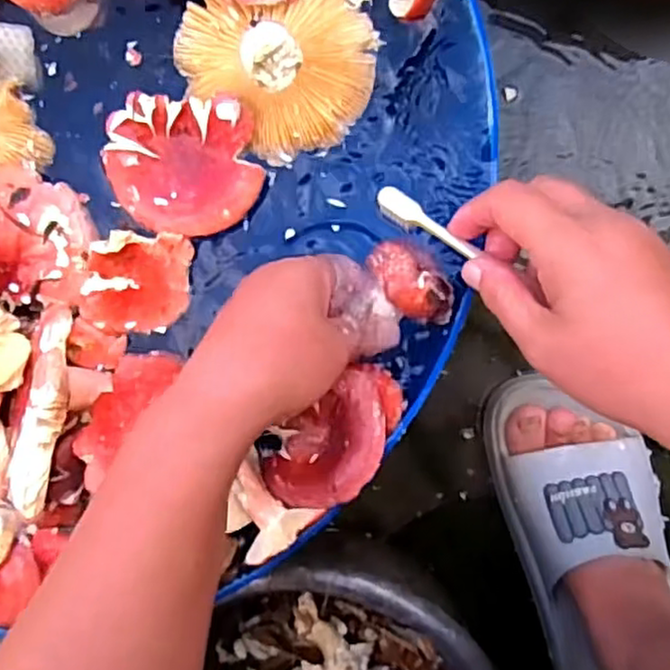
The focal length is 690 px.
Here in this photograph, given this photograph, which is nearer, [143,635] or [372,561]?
[143,635]

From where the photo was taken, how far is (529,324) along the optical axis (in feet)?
1.030

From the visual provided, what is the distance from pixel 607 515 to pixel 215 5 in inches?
16.73

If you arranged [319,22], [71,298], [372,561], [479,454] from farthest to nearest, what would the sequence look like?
[479,454], [372,561], [71,298], [319,22]

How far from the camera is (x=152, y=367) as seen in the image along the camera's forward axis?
395 mm

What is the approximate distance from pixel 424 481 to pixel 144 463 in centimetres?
34.3

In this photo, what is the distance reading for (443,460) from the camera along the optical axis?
1.922ft

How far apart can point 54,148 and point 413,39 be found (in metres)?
0.219

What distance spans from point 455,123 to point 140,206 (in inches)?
7.26

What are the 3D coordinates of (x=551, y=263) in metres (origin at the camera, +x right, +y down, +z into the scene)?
(0.095, -0.031, 0.300)

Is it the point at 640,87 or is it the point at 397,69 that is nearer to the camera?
the point at 397,69

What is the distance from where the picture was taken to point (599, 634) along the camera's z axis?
0.476 meters

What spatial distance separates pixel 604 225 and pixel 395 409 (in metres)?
0.149

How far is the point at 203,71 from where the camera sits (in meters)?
0.380

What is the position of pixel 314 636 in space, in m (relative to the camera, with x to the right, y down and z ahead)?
(-0.017, 0.238, 0.571)

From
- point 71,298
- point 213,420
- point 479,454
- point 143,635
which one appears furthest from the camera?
point 479,454

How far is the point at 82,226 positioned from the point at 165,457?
17.3 cm

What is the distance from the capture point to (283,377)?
0.324 meters

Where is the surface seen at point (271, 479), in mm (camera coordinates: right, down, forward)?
(-36, 81, 400)

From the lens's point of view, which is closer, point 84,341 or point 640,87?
point 84,341

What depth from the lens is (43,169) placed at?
1.313 ft

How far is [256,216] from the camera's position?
38.7cm

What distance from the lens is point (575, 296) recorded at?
0.948 feet
